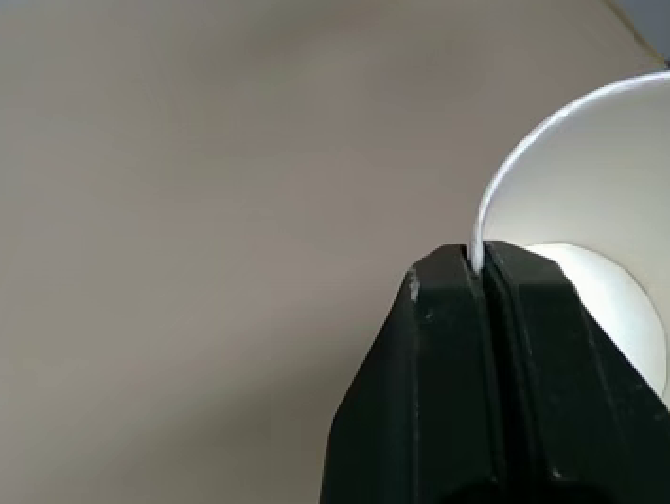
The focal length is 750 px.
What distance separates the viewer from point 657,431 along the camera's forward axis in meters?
0.062

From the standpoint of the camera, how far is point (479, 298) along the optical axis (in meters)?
0.076

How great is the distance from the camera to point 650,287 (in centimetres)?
14.4

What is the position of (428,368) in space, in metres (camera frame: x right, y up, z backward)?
(0.008, -0.010, -0.067)

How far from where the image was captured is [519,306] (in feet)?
0.238

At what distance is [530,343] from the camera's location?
0.068 meters

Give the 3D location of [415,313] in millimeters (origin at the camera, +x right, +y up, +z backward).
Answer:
(8, -6, -73)

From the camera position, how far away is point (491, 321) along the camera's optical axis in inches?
3.05

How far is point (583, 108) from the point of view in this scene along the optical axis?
9.4 cm

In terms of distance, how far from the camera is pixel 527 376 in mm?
66

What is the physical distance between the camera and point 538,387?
64mm

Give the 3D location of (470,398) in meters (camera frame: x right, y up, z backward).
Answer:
(0.012, -0.013, -0.065)
